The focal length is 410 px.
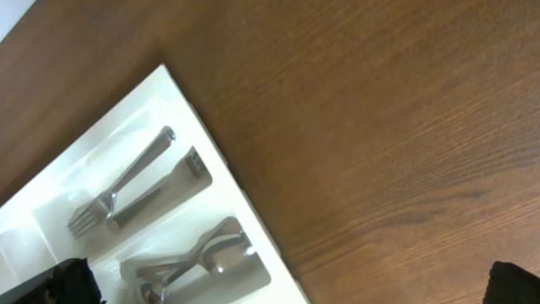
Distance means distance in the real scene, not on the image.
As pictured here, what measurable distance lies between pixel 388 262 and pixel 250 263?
132mm

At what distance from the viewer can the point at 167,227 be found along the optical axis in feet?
1.465

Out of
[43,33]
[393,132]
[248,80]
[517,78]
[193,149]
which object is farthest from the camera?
[43,33]

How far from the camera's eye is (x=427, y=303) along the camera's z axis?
1.192 ft

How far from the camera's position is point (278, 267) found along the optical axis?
359mm

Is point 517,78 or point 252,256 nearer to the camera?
point 517,78

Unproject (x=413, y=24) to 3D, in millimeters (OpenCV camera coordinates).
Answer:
(116, -103, 323)

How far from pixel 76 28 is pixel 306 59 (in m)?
0.278

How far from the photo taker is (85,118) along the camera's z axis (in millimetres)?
488

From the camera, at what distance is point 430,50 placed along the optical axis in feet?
1.054

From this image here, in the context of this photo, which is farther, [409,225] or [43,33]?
[43,33]

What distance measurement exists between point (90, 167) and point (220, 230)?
160mm

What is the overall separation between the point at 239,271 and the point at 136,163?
161 millimetres

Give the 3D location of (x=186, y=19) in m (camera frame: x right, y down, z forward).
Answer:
(-0.083, -0.132, 0.408)

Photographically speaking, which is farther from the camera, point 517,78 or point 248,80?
point 248,80

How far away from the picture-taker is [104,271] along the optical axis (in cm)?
50.5

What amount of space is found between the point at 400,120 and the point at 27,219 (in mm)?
431

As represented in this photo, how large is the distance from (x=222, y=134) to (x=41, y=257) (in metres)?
0.280

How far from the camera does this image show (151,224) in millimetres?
448

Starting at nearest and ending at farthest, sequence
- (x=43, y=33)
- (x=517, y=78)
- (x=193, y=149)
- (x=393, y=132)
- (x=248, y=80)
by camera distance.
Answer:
(x=517, y=78), (x=393, y=132), (x=248, y=80), (x=193, y=149), (x=43, y=33)

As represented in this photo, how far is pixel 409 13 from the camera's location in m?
0.322

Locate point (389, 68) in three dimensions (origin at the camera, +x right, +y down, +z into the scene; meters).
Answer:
(0.100, -0.070, 0.337)

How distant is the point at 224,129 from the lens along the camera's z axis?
0.414 m
